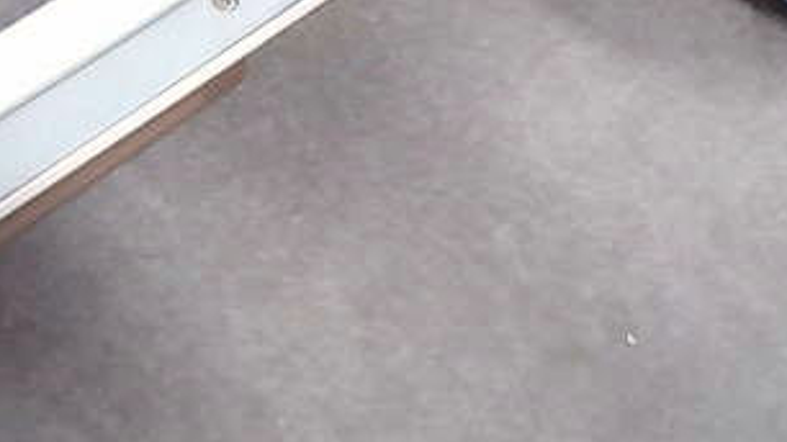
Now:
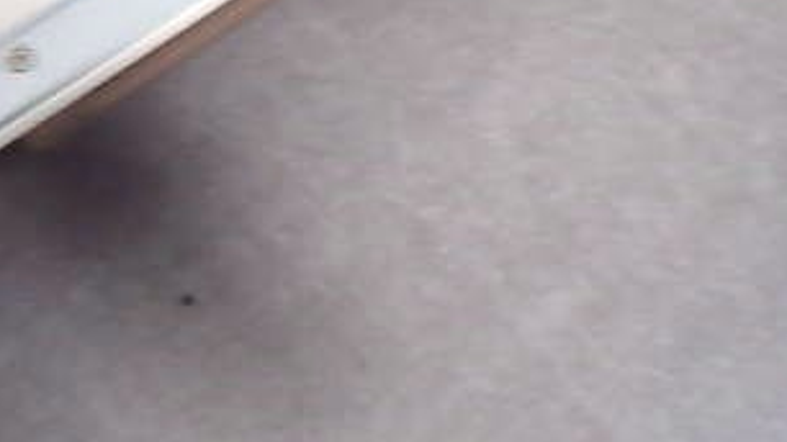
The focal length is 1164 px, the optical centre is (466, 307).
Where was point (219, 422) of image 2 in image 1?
out of view
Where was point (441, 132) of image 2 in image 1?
[274, 302]
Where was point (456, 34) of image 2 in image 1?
[286, 204]
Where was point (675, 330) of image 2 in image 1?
out of view
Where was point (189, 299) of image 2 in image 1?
out of view
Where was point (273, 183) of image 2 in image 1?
[102, 364]
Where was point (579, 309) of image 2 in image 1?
out of view
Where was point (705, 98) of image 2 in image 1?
[534, 257]
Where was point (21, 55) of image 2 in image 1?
out of view
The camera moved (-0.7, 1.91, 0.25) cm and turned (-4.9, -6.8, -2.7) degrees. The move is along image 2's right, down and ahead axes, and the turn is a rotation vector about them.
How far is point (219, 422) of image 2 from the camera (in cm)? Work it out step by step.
In image 1: out of view, so can't triangulate
Depth ~ 31.4 cm
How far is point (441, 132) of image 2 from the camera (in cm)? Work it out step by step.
In image 1: (274, 302)
Lens distortion: small
Without the rotation = (274, 302) rotated by (4.9, 6.8, 2.7) degrees = (416, 197)
Disparity in y = 197 - 132 = 65 px
Pixels from centre = 197 - 307 = -110 px
Depth = (focal length * move down - pixels from centre * move ahead) / disparity = (1164 * 1.91 - (-110) * 0.25) / 65 = (2223.24 - (-27.5)) / 65 = 2250.74 / 65 = 34.6 cm
